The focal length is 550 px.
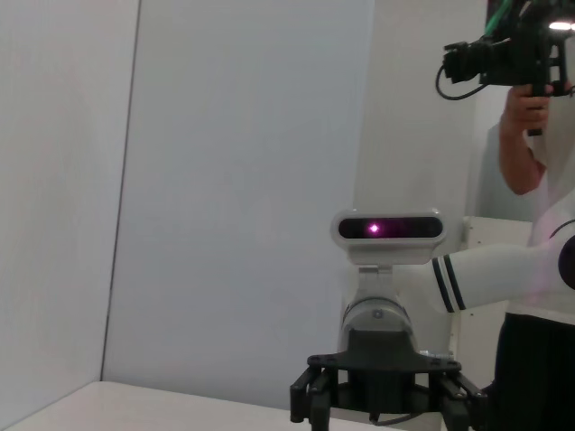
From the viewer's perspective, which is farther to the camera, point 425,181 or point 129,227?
point 425,181

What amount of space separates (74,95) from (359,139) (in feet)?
1.411

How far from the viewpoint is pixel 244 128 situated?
89.6cm

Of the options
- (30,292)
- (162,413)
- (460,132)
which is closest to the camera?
(30,292)

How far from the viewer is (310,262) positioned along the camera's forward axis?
0.880 metres

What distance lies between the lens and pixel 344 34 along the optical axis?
90.0cm

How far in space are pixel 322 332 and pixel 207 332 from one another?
0.605 ft

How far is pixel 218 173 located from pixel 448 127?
1.155 metres

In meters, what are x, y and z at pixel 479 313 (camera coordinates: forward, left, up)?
(1.837, -0.635, -0.323)

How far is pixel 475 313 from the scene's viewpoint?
72.59 inches

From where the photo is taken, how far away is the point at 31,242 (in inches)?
26.69

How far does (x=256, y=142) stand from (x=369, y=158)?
3.335 feet

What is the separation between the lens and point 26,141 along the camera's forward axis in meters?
0.653

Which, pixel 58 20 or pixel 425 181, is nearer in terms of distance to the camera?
pixel 58 20

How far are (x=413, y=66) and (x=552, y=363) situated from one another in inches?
43.89

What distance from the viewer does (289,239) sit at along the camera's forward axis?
2.893 feet

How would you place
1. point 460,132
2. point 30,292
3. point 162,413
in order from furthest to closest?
point 460,132, point 162,413, point 30,292

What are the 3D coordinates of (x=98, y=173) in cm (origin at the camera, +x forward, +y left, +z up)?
(82.6, 28.3, 6.2)

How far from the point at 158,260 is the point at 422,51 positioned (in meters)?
1.309

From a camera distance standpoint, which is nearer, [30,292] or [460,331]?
[30,292]

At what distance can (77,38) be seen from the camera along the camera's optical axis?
2.440 ft

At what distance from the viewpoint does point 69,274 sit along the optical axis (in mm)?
768

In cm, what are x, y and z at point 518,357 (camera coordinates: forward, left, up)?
(108.5, -45.0, -27.7)
